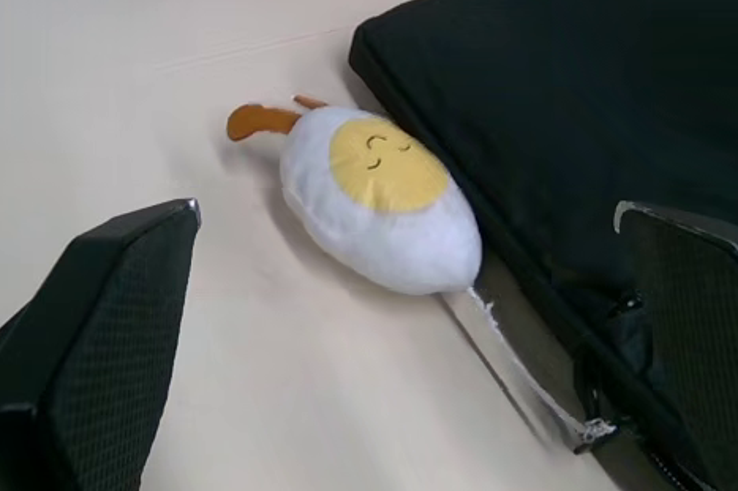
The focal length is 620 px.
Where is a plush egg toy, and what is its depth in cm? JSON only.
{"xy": [369, 190], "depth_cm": 23.3}
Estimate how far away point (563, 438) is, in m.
0.208
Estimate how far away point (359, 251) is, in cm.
23.5
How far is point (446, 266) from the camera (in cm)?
23.4
